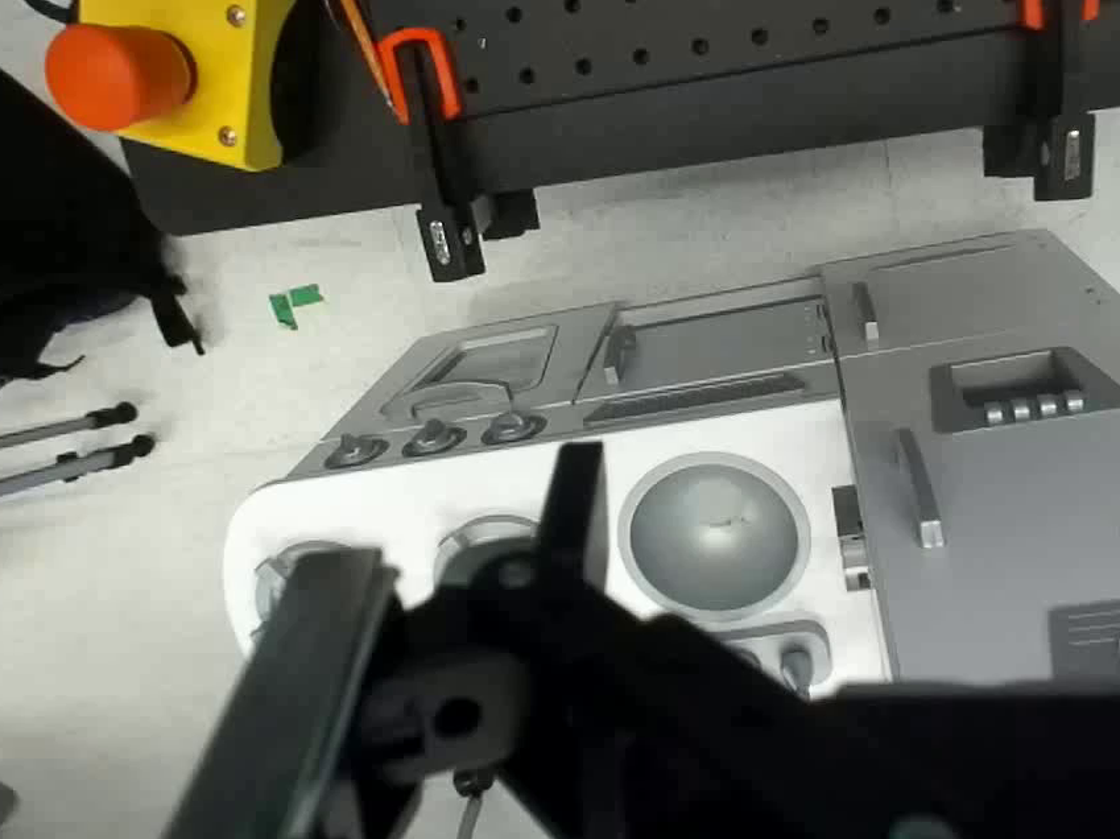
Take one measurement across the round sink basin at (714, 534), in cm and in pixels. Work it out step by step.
Physical span ≈ 16.2 cm
Edge pixels: (626, 506), (804, 565)
Span in pixels = sqrt((804 - 626)^2 + (565 - 506)^2) = 188 px
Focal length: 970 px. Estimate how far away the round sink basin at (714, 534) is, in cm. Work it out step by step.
Depth = focal length * physical span / span in pixels = 970 * 16.2 / 188 = 83.6 cm
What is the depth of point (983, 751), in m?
0.087
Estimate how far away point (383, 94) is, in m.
0.447
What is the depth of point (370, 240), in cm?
123.7
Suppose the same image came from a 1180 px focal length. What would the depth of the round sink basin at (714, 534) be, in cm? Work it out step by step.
Depth = focal length * physical span / span in pixels = 1180 * 16.2 / 188 = 101.7 cm
